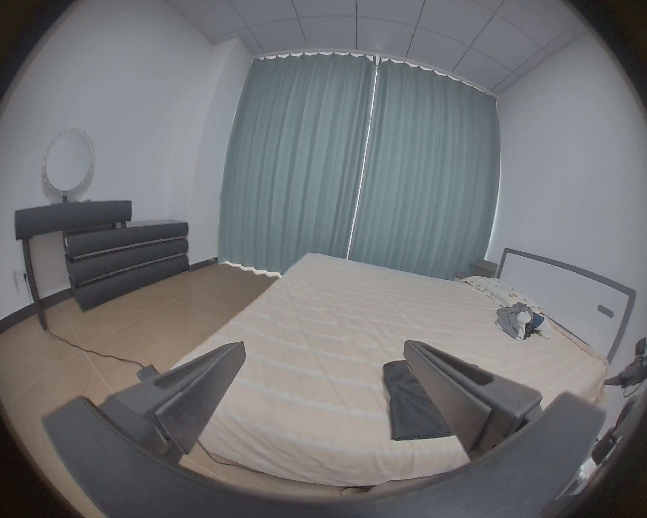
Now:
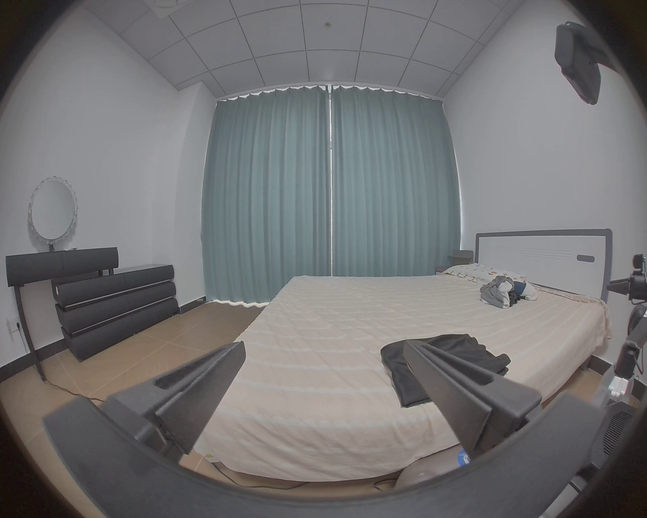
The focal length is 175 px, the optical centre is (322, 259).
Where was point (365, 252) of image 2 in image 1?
[386, 240]
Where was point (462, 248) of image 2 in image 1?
[487, 258]
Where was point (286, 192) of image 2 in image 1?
[315, 162]
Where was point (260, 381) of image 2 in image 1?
[248, 378]
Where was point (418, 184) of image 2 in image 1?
[456, 180]
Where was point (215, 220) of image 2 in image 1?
[237, 181]
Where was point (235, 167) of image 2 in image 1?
[264, 129]
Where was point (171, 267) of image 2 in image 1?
[186, 224]
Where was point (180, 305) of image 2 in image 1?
[190, 263]
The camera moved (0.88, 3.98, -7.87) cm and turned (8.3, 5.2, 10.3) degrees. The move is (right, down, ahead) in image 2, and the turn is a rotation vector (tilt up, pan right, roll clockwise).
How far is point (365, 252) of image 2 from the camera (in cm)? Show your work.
Same point in image 1: (386, 240)
Lens distortion: small
Without the rotation = (386, 240) rotated by (-8.3, -5.2, -10.3) degrees = (366, 256)
Disparity in y = 256 − 252 = 4 px, too small to triangulate
Estimated depth ≈ 195.1 cm
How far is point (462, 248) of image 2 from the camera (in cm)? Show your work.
Same point in image 1: (487, 258)
Lens distortion: too large to triangulate
Estimated depth ≈ 187.6 cm
